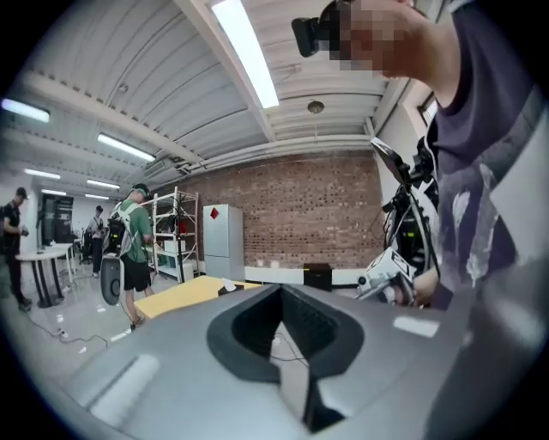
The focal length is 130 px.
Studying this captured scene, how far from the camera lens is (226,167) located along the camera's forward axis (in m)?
2.770

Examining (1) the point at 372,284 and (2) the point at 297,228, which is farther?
(2) the point at 297,228

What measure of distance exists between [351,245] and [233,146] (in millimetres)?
3129

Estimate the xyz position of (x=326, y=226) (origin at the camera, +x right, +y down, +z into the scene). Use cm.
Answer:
(83.9, 11.4, 219.5)

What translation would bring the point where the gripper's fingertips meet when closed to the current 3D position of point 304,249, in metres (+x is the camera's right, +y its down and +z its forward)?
(0.447, 0.482, 2.157)

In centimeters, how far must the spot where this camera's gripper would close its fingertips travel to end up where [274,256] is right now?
237.0

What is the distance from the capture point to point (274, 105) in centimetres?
121.8

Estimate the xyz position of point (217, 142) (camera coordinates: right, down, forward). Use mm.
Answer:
(-1303, -1652, 2349)

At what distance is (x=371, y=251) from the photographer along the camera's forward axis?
196.4 cm

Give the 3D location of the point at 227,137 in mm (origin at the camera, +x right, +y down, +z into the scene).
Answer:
(-1026, -1668, 2236)

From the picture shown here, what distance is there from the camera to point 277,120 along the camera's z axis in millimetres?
1893

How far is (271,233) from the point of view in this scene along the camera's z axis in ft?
7.973

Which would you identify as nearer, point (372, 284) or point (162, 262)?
point (372, 284)

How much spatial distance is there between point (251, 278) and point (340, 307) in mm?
2710

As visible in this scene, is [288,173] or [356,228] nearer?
[356,228]

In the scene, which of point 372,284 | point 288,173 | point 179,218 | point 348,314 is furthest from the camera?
point 288,173

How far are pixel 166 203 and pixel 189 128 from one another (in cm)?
235.1

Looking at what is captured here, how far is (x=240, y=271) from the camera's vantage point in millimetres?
2289

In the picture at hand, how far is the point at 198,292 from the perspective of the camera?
2.286ft

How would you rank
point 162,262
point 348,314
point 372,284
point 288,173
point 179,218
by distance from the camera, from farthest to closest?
point 162,262
point 288,173
point 179,218
point 372,284
point 348,314

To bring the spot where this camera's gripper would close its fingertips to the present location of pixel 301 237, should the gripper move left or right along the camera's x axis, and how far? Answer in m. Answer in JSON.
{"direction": "right", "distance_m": 0.402}

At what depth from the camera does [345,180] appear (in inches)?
84.53

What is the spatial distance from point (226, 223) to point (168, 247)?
181.2 cm

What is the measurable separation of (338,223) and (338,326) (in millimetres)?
2317

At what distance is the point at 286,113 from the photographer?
174.5cm

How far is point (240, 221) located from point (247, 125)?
1.781 m

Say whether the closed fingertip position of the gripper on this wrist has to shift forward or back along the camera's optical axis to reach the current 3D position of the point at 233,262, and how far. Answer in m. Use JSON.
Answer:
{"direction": "forward", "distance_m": 1.966}
